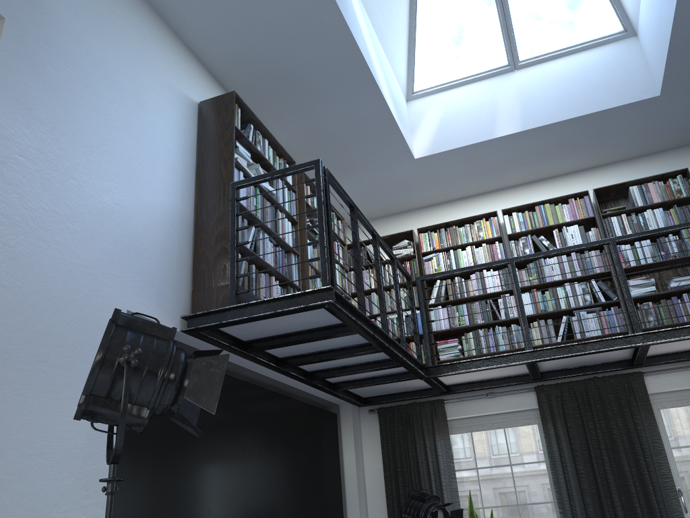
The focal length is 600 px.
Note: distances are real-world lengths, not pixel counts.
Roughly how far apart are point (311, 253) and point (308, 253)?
39 mm

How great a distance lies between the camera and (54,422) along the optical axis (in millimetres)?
2478

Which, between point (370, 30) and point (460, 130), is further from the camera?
point (460, 130)

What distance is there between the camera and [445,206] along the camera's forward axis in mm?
6723

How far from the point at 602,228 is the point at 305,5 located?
12.1 ft

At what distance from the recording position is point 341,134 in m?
5.41

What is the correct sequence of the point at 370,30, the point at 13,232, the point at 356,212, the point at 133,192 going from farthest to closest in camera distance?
the point at 370,30 → the point at 356,212 → the point at 133,192 → the point at 13,232

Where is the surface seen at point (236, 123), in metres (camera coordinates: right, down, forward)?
(-0.77, -0.79, 4.23)

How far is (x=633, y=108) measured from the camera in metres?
5.38

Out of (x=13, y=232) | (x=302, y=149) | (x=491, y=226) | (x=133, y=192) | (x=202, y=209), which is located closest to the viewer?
(x=13, y=232)

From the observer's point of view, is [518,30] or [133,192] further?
[518,30]

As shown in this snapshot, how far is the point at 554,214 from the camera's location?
5971 mm

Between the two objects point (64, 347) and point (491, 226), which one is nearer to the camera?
point (64, 347)

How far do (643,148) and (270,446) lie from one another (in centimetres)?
459

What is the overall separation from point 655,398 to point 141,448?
450 cm

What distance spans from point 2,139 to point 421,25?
4.17 metres

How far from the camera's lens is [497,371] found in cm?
548

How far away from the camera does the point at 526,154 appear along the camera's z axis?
5945mm

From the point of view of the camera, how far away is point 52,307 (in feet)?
8.52

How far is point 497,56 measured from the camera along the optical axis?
19.2 ft

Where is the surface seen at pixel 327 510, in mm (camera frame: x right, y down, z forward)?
(-148, 2378, 5152)

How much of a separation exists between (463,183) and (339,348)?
2796mm

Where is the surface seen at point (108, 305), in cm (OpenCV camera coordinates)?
(-116, 35, 294)
